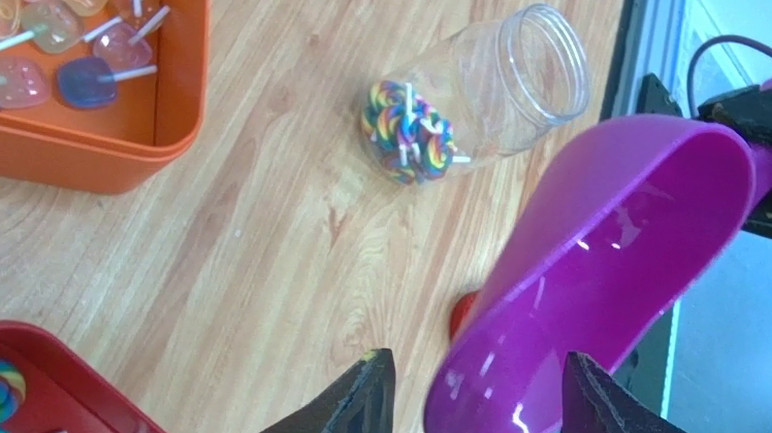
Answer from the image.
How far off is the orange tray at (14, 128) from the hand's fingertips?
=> That's about 19.5 centimetres.
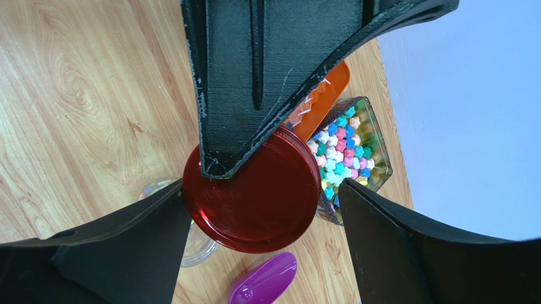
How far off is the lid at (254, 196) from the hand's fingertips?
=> That's about 2.9 centimetres.
